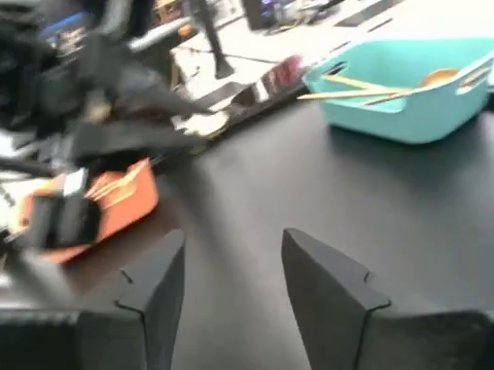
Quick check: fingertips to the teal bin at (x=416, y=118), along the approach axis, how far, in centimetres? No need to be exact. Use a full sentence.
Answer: Along where the gripper points, the separation between its tips and the teal bin at (x=416, y=118) is 29 centimetres.
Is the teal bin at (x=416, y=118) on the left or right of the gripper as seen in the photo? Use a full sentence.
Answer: The lateral correction needed for the teal bin at (x=416, y=118) is to the right.
